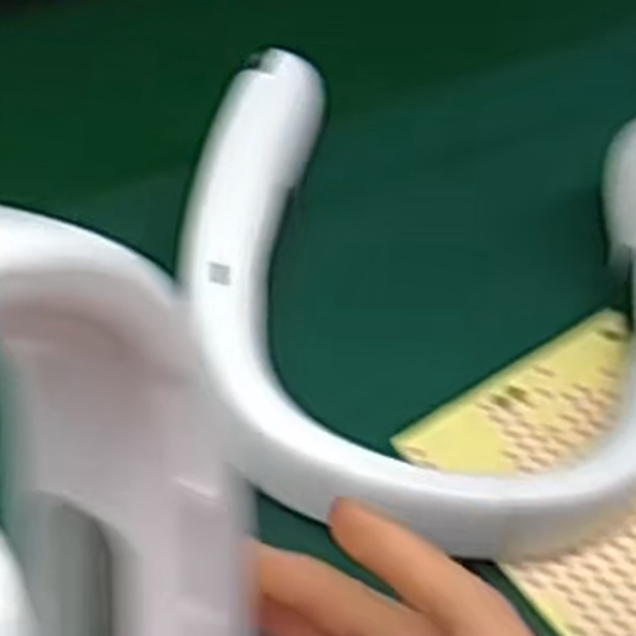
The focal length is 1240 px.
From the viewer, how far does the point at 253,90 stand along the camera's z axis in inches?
19.30

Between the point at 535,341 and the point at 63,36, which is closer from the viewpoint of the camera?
the point at 535,341

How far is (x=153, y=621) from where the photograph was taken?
0.26 meters

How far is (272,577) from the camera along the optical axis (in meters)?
0.31

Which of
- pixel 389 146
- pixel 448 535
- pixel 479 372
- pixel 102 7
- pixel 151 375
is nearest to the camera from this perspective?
pixel 151 375

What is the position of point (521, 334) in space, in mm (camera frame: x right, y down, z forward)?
(79, 7, 491)

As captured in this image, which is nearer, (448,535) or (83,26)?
(448,535)

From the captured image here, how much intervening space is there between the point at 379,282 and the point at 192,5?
9.51 inches

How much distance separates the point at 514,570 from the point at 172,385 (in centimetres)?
24.2

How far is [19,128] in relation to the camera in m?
0.70

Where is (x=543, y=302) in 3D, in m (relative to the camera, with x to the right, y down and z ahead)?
(0.088, -0.006, 0.497)

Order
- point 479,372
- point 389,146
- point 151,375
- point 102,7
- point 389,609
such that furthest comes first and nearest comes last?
point 102,7
point 389,146
point 479,372
point 389,609
point 151,375

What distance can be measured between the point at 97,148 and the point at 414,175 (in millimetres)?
230

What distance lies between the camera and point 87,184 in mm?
699

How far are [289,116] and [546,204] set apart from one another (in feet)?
0.38

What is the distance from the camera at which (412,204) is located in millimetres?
527

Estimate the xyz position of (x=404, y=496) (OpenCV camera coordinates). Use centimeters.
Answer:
(2.8, 5.7, 40.4)

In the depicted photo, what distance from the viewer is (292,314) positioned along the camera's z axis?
1.660 feet

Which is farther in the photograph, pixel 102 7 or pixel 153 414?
pixel 102 7

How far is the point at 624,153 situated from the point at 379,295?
0.378 ft

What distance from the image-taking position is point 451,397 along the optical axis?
1.564 feet

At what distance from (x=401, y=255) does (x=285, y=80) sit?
0.278 ft

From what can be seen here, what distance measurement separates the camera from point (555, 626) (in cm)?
42.5
